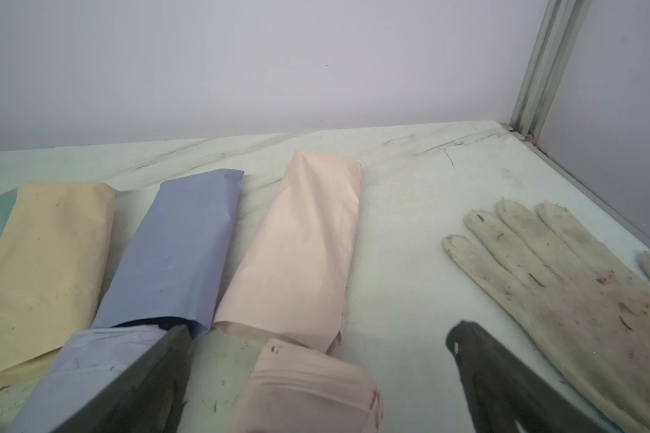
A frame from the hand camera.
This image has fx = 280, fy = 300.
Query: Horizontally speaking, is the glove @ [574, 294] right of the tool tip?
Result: Yes
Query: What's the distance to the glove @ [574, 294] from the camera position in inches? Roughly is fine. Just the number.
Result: 8
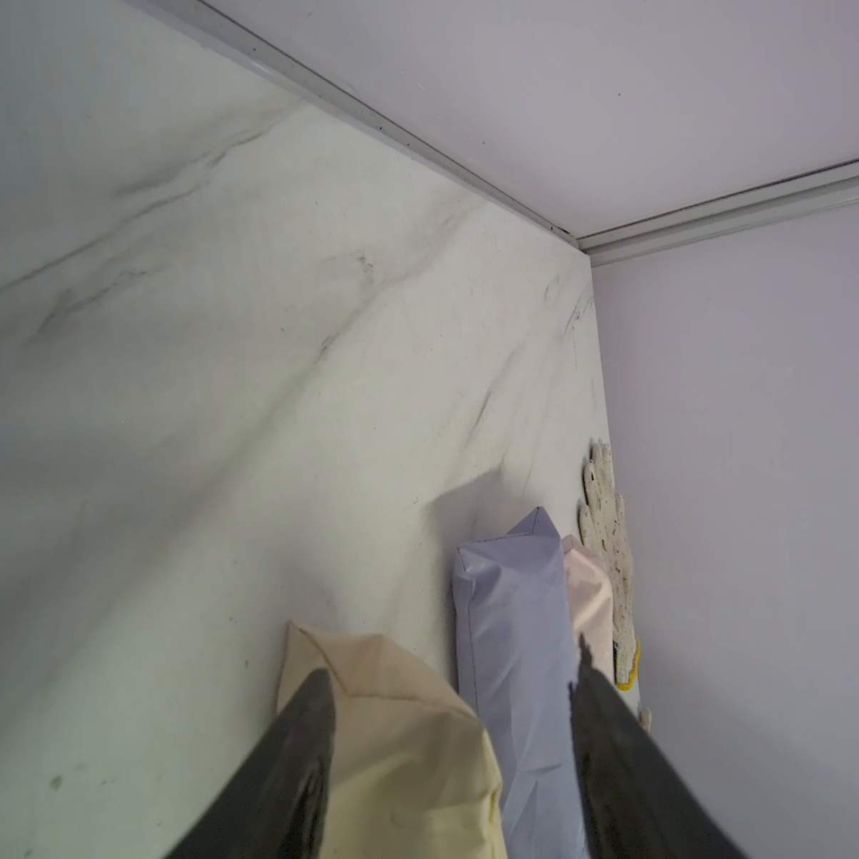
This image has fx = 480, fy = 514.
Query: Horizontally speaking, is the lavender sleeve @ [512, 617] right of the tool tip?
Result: Yes
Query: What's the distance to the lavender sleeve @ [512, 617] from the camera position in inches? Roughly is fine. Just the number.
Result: 8
